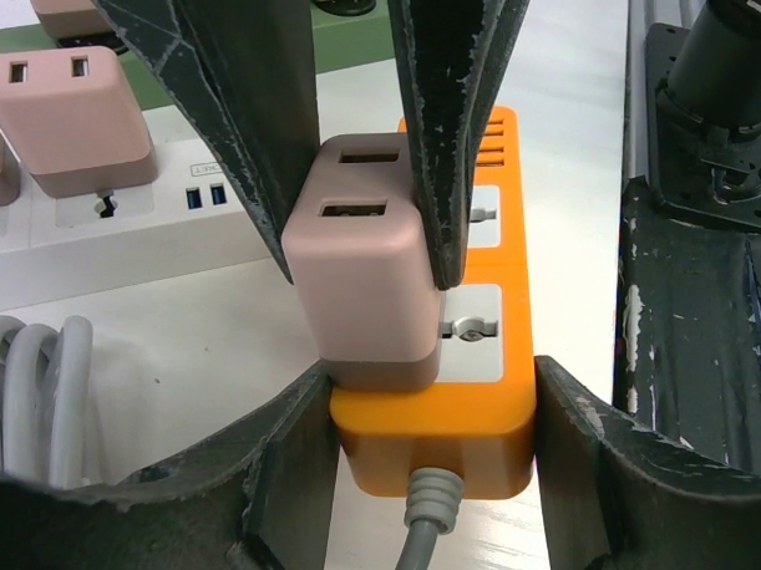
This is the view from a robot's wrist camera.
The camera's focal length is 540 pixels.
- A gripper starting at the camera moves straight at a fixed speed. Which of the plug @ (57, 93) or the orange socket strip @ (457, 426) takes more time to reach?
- The plug.
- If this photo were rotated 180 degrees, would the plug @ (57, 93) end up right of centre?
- Yes.
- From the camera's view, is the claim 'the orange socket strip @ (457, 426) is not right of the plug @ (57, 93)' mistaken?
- Yes.
